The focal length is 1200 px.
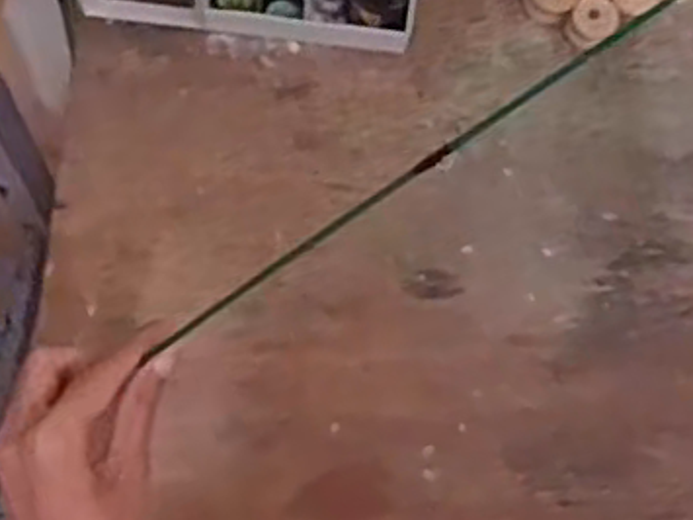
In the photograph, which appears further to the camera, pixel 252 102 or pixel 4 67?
pixel 4 67

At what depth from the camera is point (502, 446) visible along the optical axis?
0.77 metres

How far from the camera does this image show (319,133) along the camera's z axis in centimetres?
80.9

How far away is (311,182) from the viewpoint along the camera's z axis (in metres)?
0.79

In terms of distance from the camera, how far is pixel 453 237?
794mm

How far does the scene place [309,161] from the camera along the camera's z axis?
0.80 metres

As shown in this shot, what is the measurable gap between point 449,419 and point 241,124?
23.7 cm

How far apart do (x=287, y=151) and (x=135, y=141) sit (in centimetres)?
10.3

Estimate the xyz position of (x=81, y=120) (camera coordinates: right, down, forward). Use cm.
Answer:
(-17.9, -9.4, 79.5)

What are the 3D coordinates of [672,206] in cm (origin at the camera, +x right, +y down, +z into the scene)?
(22.0, -3.7, 82.1)

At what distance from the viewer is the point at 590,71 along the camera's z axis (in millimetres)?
836

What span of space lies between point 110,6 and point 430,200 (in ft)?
0.84

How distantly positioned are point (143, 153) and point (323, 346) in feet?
0.58

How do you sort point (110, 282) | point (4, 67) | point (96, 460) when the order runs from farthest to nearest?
point (4, 67) > point (110, 282) > point (96, 460)

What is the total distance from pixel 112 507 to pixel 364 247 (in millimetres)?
304

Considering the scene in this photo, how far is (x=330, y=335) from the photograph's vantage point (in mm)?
785

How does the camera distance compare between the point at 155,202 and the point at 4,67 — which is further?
the point at 4,67

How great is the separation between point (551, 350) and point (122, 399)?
1.081 ft

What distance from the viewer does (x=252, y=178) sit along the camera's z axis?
2.601ft

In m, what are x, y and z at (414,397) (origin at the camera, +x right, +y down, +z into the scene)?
(0.043, 0.088, 0.779)

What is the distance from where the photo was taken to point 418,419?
77.3 centimetres

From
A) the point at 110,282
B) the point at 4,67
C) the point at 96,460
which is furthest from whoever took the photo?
the point at 4,67
